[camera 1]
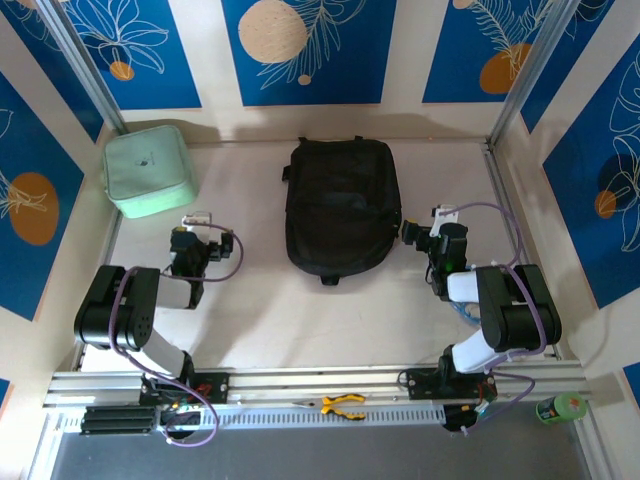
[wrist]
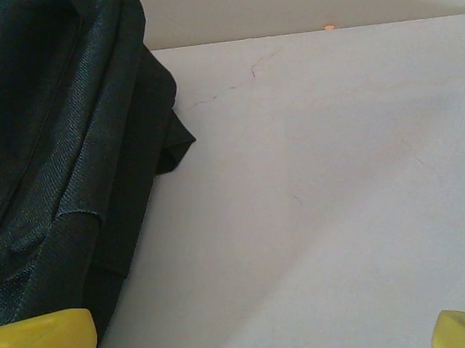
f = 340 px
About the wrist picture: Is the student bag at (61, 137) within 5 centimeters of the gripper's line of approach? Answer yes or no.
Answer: no
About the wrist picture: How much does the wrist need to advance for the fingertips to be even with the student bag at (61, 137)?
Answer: 8.9 centimeters
